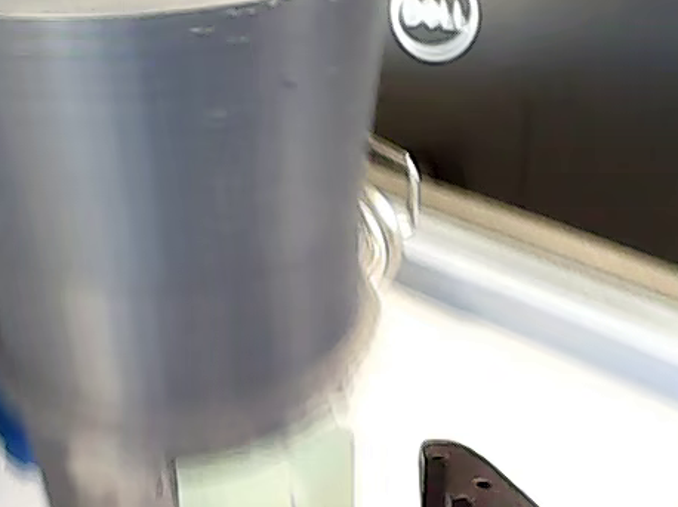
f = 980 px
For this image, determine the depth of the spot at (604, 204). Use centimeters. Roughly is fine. 53 centimeters
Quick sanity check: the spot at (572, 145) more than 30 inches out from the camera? no
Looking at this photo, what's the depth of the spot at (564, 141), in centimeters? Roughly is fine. 53 centimeters
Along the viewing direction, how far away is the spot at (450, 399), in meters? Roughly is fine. 0.24 meters
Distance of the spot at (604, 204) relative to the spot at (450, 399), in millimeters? 323 millimeters
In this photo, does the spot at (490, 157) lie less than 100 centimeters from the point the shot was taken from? yes
